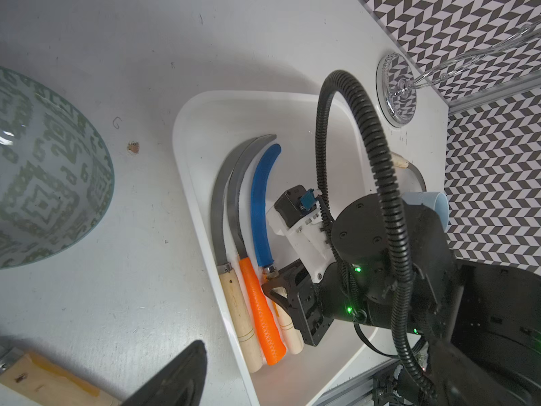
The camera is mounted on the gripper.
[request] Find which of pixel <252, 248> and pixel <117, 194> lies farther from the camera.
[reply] pixel <252, 248>
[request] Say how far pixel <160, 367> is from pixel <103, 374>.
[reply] 2 in
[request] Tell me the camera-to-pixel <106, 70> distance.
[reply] 10 in
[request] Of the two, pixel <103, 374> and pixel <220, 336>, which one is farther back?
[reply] pixel <220, 336>
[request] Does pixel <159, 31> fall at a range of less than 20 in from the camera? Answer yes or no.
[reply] yes
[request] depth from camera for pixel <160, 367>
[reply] 10 in
